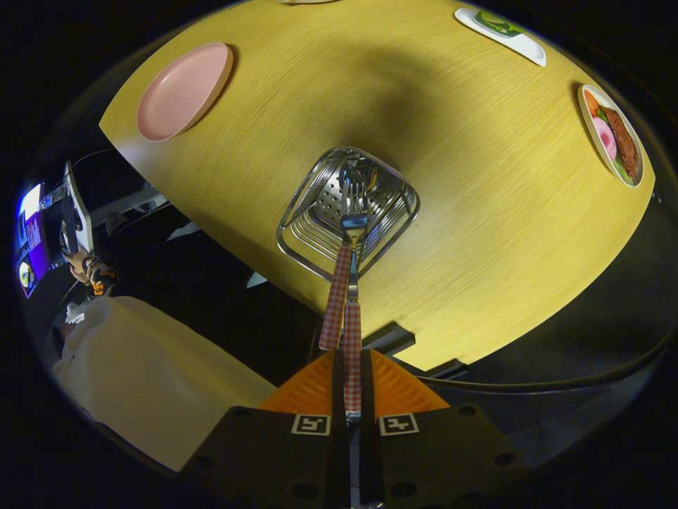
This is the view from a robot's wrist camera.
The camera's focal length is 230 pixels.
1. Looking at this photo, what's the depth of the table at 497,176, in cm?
~19.3 centimeters
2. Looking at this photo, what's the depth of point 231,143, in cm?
~23.3 centimeters
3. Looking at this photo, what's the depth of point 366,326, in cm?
~33.1 centimeters
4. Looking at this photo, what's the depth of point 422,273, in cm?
~27.0 centimeters
